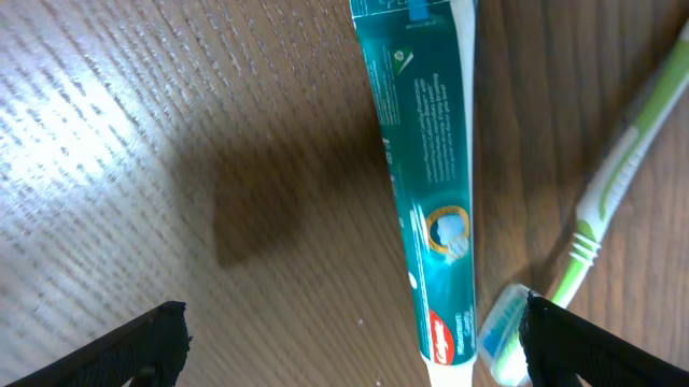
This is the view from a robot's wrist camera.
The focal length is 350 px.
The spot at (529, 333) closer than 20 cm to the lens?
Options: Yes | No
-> Yes
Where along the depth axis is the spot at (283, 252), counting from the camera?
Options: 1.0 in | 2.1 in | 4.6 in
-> 4.6 in
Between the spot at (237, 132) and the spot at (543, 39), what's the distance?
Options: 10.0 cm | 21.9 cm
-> 10.0 cm
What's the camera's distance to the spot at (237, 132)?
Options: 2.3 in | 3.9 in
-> 3.9 in
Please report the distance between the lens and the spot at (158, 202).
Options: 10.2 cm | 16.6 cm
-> 10.2 cm
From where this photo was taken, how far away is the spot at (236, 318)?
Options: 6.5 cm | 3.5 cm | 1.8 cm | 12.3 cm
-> 12.3 cm
